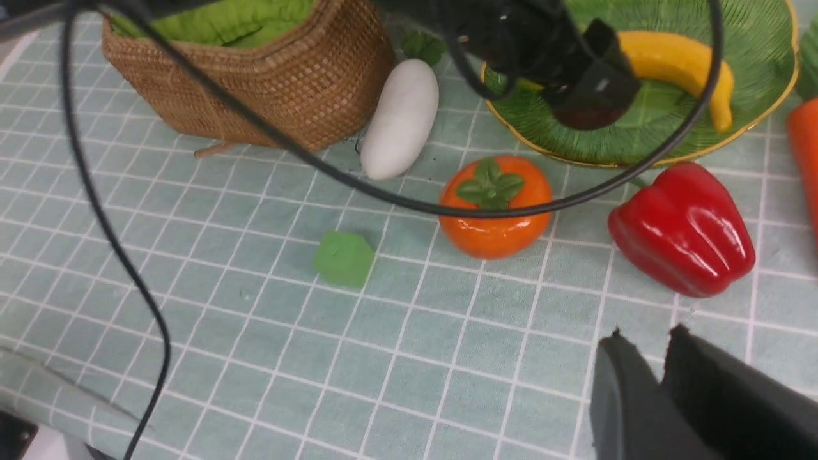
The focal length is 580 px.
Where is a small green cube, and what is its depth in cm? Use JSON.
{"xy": [343, 258], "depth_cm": 47.5}
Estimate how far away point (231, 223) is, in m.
0.57
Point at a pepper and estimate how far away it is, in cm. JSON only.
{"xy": [684, 227], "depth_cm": 37.6}
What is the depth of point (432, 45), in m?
0.57
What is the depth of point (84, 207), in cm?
64.5
